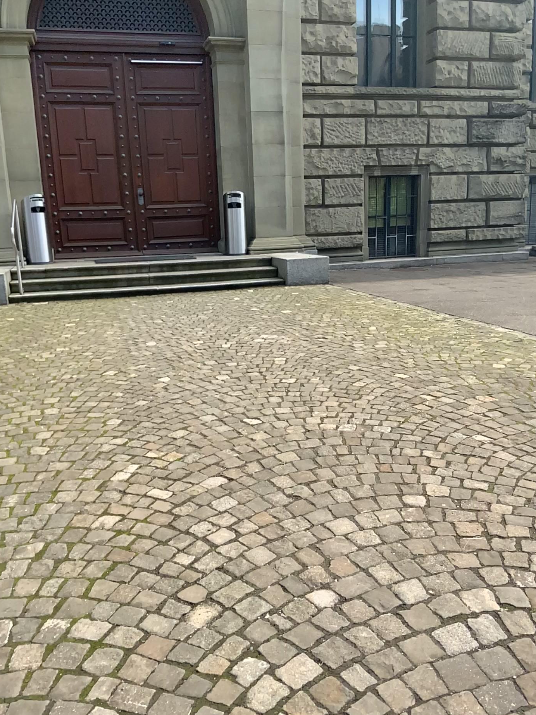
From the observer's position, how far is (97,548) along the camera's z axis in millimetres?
2280

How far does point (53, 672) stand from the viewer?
5.44ft

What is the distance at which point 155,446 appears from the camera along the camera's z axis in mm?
3246

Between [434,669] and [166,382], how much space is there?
10.1 ft

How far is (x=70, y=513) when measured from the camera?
256 cm

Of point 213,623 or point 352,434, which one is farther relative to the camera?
point 352,434

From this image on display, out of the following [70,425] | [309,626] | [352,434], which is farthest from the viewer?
[70,425]

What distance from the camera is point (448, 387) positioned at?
416 cm

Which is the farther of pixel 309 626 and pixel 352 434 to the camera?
pixel 352 434

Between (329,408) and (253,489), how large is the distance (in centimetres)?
115

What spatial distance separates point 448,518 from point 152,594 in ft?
3.79

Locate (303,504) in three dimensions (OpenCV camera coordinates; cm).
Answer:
(15, 61, 257)

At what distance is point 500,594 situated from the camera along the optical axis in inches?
76.4

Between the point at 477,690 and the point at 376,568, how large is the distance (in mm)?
572

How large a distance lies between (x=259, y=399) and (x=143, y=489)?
52.3 inches

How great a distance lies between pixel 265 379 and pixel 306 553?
226 centimetres

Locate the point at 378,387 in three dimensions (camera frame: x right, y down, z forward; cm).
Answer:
(74, 20, 416)

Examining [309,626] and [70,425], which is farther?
[70,425]

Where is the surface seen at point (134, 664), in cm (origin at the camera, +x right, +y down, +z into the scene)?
(-36, 82, 168)

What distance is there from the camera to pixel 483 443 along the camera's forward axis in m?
3.17

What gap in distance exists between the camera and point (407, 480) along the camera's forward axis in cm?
276

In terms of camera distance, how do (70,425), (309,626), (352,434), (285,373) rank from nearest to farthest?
(309,626) → (352,434) → (70,425) → (285,373)

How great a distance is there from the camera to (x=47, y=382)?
4598 millimetres
